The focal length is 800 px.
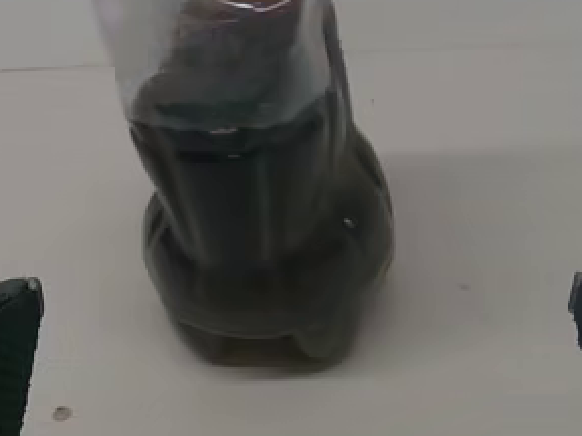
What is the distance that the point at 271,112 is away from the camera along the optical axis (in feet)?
0.445

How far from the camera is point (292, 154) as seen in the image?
14.2cm

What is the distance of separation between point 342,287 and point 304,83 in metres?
0.047

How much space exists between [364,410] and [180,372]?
4.1cm

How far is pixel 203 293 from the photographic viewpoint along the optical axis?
0.160m

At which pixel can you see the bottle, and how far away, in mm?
(233, 107), 134 mm

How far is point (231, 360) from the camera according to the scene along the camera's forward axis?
0.178 metres

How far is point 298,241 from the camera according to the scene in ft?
0.510

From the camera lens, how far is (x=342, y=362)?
0.583ft

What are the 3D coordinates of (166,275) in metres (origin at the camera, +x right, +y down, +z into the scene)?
(-0.026, 0.012, 0.163)

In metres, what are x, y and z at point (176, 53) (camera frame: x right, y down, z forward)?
(-0.019, -0.027, 0.130)

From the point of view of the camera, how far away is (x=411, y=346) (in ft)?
0.587

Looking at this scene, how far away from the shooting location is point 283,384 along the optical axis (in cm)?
17.3

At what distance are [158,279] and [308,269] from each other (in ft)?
0.106
